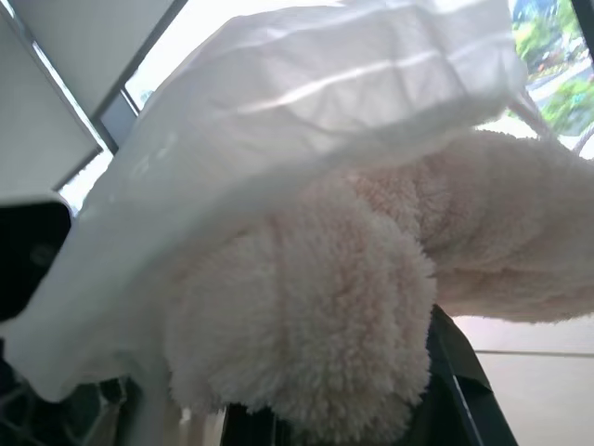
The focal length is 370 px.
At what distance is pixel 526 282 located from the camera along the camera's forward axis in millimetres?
86

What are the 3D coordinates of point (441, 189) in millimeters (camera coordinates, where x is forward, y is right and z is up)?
(69, 28, 7)

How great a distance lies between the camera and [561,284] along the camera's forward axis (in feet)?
0.263

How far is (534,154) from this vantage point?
6.6 cm

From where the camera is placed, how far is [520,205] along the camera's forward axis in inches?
2.72

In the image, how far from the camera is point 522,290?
0.088 m

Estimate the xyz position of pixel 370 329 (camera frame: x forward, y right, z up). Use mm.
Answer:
(55, 12, -16)

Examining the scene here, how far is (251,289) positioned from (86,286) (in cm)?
3.8

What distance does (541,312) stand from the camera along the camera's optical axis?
9.1 centimetres

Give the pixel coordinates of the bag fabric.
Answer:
[306, 103]

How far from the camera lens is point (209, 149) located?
6.7 centimetres

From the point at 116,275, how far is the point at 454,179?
65mm

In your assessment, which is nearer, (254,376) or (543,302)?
(254,376)

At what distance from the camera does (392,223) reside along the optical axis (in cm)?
6.2

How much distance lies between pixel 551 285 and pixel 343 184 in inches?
2.32

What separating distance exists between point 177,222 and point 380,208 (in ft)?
0.111

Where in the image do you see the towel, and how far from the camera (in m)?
(316, 315), 0.055 m

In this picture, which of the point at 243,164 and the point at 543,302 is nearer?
the point at 243,164
